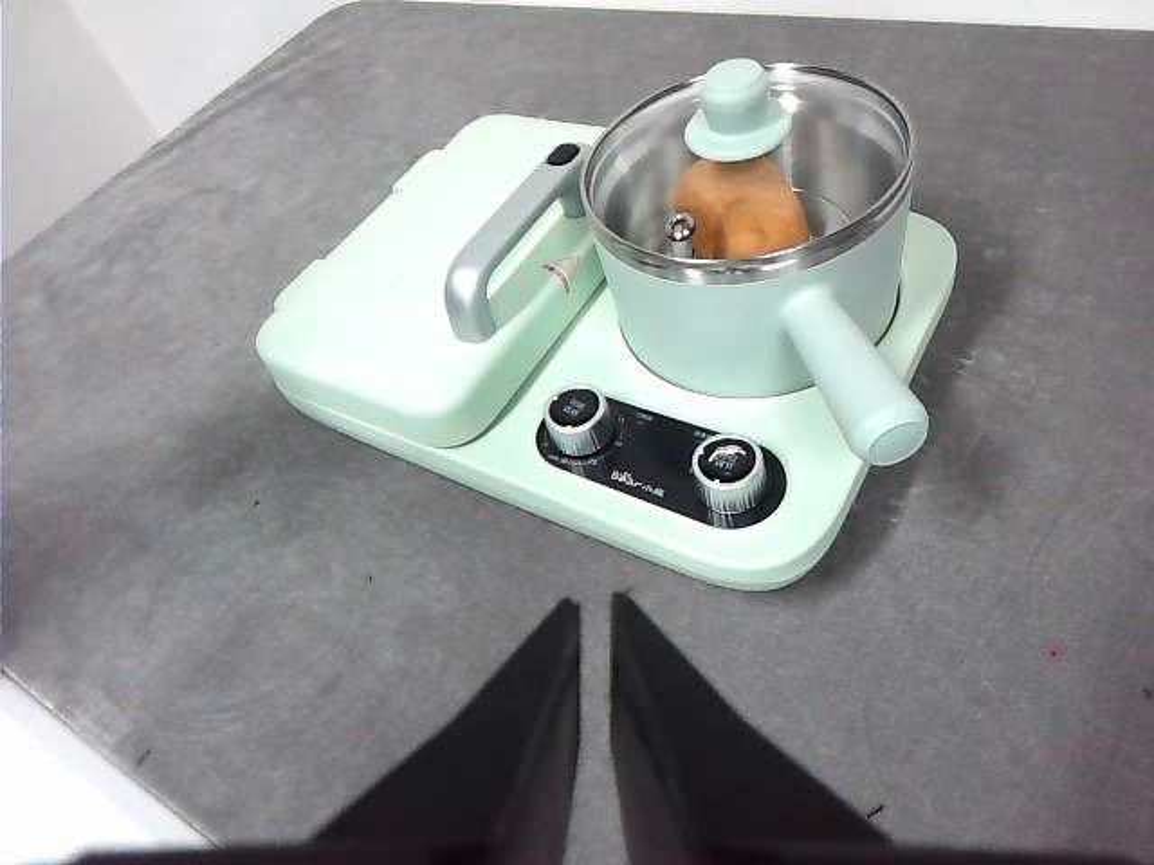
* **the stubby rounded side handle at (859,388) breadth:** 28 millimeters.
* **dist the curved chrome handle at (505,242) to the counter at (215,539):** 267 millimeters.
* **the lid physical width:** 45 millimeters.
